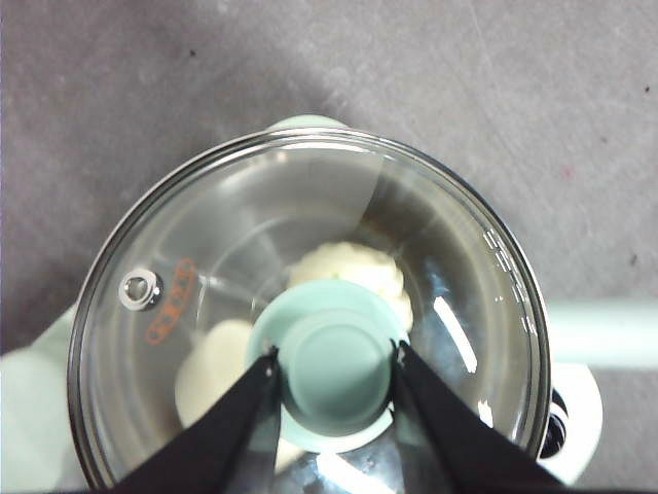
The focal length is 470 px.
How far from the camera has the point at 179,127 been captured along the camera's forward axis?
1.030 ft

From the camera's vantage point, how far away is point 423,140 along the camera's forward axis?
1.073 feet

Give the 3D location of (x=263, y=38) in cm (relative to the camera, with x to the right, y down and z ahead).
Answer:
(-5.0, -14.4, 32.3)

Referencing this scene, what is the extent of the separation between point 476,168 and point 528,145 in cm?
4.2

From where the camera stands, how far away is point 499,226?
0.17 m

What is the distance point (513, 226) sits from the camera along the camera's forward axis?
0.33m

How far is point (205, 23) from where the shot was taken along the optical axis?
0.32m

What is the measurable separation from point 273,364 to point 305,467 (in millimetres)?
92

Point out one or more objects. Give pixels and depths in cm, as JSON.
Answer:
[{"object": "round ridged bun", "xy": [355, 269], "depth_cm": 18.9}, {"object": "smooth bun", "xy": [210, 365], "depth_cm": 18.1}]

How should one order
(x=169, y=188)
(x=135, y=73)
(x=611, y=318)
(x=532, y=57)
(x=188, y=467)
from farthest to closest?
(x=532, y=57) > (x=135, y=73) > (x=611, y=318) > (x=169, y=188) > (x=188, y=467)

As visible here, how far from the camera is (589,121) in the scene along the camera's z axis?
33.8 cm

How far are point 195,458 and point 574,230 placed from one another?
0.32 metres

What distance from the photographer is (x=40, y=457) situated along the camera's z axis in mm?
209

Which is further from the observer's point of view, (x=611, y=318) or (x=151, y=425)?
(x=611, y=318)

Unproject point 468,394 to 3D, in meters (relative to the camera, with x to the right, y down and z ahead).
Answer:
(0.049, 0.055, 0.174)

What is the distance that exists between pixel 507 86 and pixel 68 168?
30.5cm

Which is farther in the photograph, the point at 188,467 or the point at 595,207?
the point at 595,207

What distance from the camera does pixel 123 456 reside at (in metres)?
0.15
